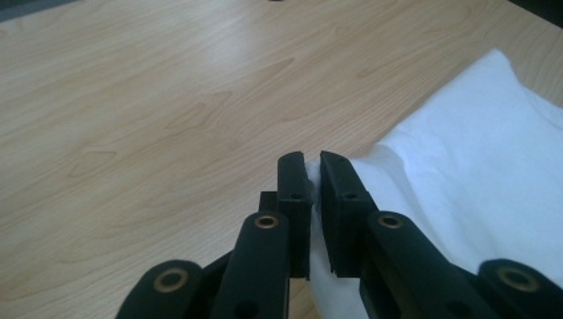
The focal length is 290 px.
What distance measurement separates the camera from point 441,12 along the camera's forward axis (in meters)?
0.341

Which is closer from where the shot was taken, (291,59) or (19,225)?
(19,225)

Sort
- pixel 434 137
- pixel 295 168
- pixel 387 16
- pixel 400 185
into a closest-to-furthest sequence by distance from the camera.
pixel 295 168 < pixel 400 185 < pixel 434 137 < pixel 387 16

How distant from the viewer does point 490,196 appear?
21.7cm

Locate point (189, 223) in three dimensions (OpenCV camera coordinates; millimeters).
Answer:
(-59, 41, 182)

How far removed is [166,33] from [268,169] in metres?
0.174

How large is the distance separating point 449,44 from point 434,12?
0.192ft

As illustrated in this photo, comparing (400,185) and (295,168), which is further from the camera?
(400,185)

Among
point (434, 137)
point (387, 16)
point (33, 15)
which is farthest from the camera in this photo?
point (387, 16)

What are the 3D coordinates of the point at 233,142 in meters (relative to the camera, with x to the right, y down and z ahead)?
(-0.037, -0.013, 0.216)

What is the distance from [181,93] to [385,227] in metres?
0.210

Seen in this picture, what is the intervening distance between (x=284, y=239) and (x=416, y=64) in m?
0.280

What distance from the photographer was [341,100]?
0.821ft

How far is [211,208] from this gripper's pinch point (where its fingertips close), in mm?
97

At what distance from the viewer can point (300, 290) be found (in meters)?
0.168

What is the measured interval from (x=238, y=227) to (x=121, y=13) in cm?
24.7

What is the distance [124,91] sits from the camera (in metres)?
0.231

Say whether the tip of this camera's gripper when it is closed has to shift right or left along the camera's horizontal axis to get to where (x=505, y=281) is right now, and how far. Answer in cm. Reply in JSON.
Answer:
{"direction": "right", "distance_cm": 3.5}

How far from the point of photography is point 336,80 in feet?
0.862

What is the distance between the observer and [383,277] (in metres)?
0.063

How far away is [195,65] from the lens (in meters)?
0.254

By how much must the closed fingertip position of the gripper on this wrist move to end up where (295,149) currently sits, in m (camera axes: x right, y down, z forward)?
(0.001, -0.015, 0.105)

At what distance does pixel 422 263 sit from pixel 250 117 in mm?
189

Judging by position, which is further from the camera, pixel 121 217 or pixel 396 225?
pixel 121 217

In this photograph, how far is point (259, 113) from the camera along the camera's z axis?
9.19 inches

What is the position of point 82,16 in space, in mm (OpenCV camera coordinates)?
(-190, -136, 273)

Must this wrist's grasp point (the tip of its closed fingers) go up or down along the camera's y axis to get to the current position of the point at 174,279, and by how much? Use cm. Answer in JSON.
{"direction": "down", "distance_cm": 1.7}
